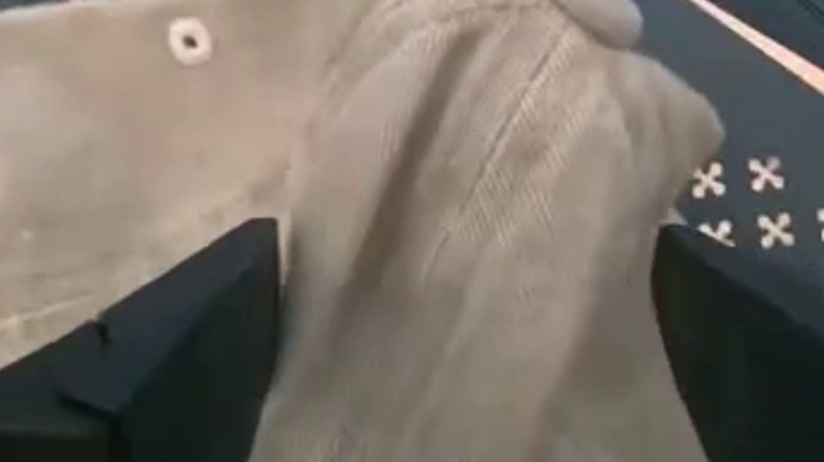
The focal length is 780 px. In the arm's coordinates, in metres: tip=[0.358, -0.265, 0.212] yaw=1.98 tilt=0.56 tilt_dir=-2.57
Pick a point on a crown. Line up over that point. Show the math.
Crown: at (449, 190)
Spot straight below the gripper: (474, 272)
Error right in the image ≈ -0.003 m
Error up in the image ≈ 0.011 m
Image right, in the arm's axes = (cos(yaw), sin(yaw)) = (cos(1.98), sin(1.98)) = (-0.398, 0.917)
Image up, in the arm's axes = (-sin(yaw), cos(yaw)) = (-0.917, -0.398)
Move = error right × image right + error up × image up = -0.003 × (-0.398, 0.917) + 0.011 × (-0.917, -0.398) = (-0.009, -0.007) m
Target = tip + move = (0.358, -0.265) + (-0.009, -0.007) = (0.349, -0.272) m
Distance to move = √((-0.009)² + (-0.007)²) = 0.011 m
Lined up before moving (within 0.02 m)? 0.011 < 0.02, so yes
